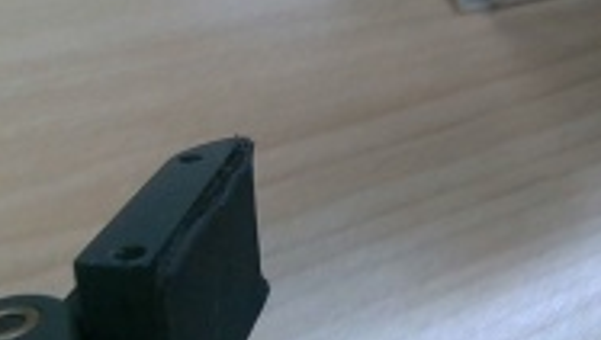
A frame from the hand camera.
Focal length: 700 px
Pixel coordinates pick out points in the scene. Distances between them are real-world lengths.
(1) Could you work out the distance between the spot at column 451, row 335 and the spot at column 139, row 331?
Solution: 103 mm.
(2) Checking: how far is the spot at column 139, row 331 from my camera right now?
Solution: 74 mm.
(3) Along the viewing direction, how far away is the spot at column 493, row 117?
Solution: 198 mm.
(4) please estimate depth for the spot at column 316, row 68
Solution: 210 mm.
